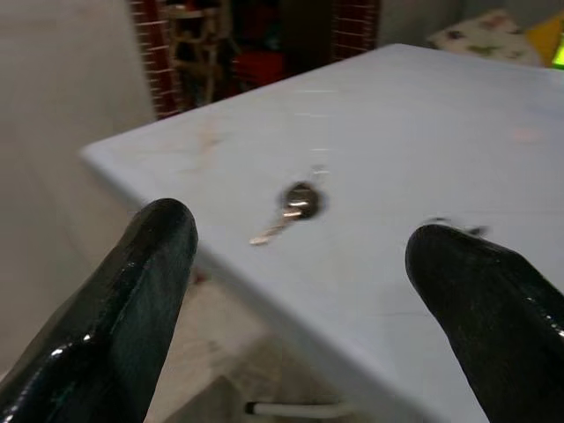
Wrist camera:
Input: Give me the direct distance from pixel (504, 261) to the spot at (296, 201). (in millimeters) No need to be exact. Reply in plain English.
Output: Roughly 236 mm in a straight line.
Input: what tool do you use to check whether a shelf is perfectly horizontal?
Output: a spirit level
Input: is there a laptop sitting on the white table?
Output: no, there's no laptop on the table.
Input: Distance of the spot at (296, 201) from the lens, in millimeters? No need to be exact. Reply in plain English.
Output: Depth: 306 mm.
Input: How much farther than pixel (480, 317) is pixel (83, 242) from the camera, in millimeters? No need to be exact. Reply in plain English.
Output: Pixel (83, 242) sits 813 mm further back.
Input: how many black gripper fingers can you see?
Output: two
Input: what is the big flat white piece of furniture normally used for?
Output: putting things on, eating or working at
